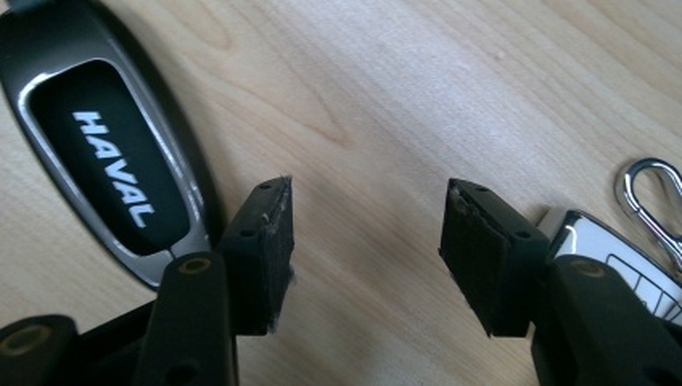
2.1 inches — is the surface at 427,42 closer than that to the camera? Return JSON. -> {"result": false}
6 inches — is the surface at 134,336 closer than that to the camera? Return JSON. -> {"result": true}
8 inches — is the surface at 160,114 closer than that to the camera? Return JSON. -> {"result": true}
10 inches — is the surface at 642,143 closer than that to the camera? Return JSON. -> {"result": true}
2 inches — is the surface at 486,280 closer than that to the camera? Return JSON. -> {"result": false}
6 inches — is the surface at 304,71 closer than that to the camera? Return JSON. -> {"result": true}
